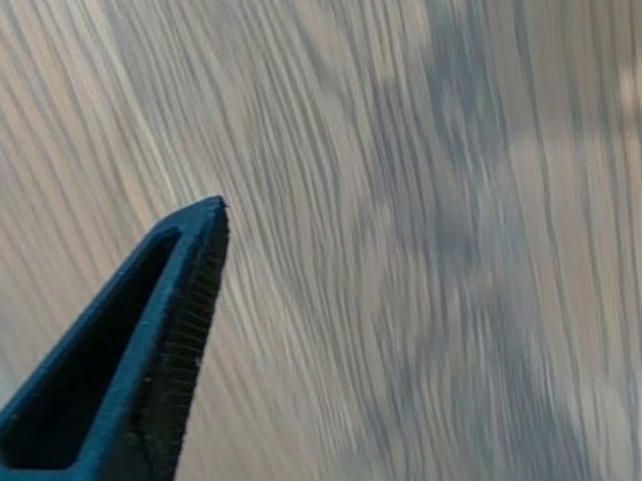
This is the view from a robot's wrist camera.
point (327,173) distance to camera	280 millimeters.
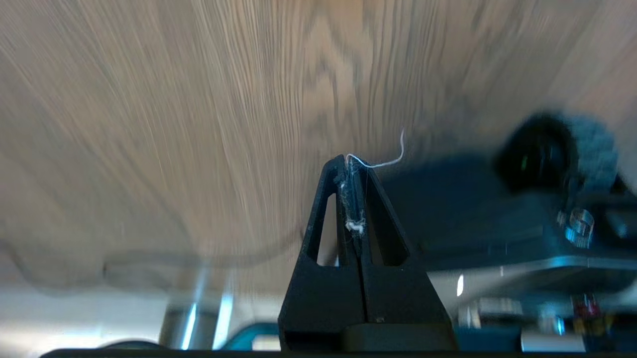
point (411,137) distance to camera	515 millimeters.
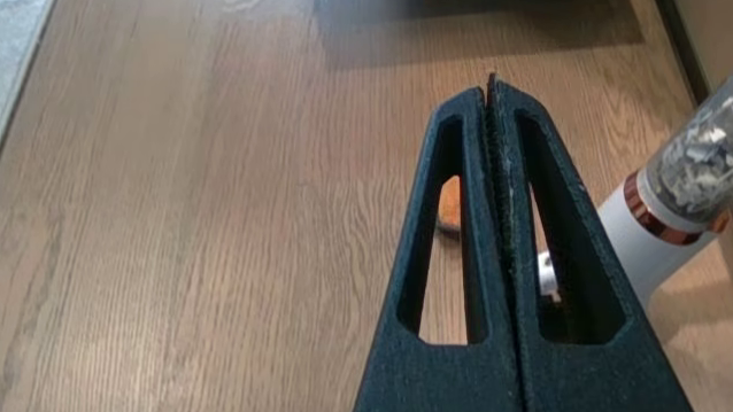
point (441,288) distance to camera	828 millimeters.
